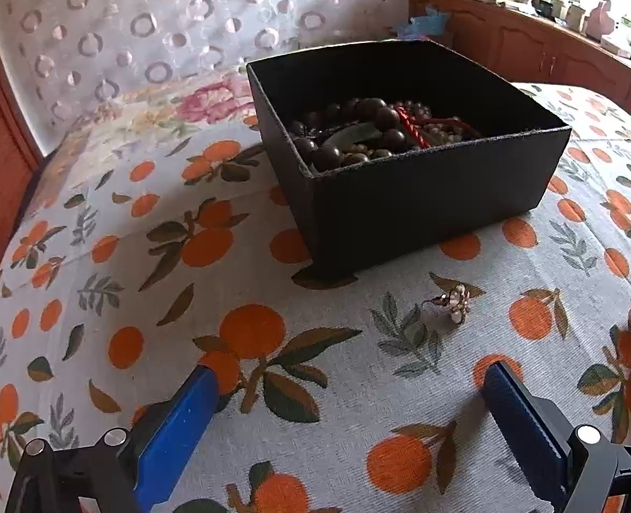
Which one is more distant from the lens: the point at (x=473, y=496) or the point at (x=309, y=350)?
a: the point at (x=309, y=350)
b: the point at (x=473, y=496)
a
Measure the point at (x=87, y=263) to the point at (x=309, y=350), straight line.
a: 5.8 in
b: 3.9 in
a
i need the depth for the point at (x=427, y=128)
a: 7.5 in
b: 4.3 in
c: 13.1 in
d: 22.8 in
a
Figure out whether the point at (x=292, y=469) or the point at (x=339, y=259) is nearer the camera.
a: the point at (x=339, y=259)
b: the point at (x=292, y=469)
b
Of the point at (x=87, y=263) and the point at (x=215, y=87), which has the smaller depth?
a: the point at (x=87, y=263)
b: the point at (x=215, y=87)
a
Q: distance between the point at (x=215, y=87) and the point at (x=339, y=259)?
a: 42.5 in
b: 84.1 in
a
